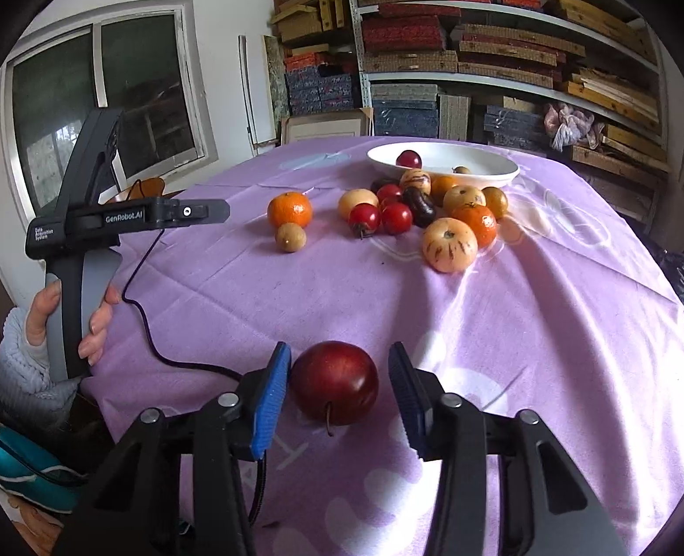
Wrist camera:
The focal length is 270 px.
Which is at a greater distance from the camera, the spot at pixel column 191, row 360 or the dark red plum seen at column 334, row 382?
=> Of the spot at pixel column 191, row 360 and the dark red plum seen at column 334, row 382, the one sitting further away is the spot at pixel column 191, row 360.
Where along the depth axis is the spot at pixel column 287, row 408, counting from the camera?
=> From the lens, the spot at pixel column 287, row 408 is about 133 millimetres away.
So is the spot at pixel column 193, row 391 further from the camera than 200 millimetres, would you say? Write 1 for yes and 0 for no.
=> 0
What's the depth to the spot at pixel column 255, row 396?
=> The spot at pixel column 255, row 396 appears at a camera distance of 80 millimetres.
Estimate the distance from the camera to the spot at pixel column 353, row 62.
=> The camera is separated from the spot at pixel column 353, row 62 by 1364 millimetres.
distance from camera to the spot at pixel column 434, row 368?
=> From the lens, the spot at pixel column 434, row 368 is about 146 millimetres away.
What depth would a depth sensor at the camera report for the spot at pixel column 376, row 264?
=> The spot at pixel column 376, row 264 has a depth from the camera of 238 millimetres.
